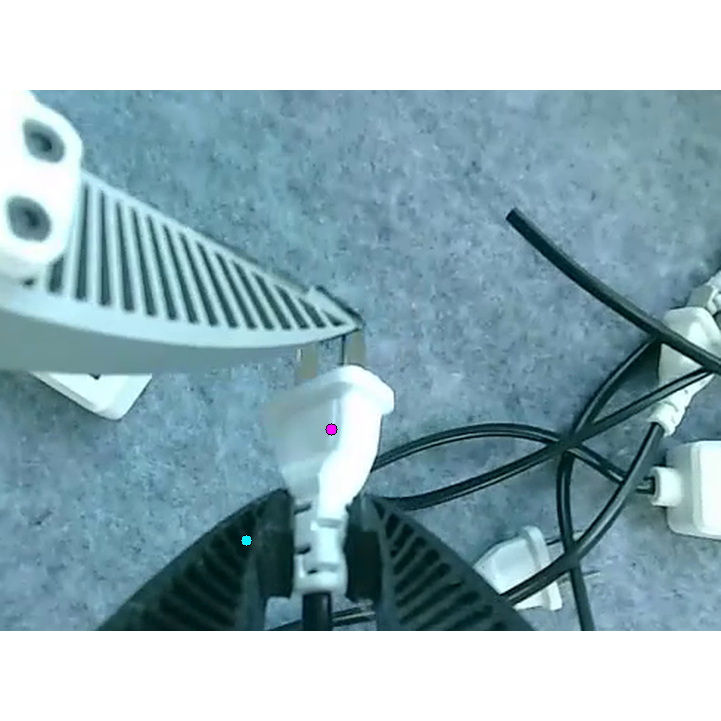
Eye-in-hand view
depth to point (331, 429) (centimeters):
12.2
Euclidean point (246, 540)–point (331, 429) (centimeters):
2.5
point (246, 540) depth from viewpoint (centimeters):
11.0
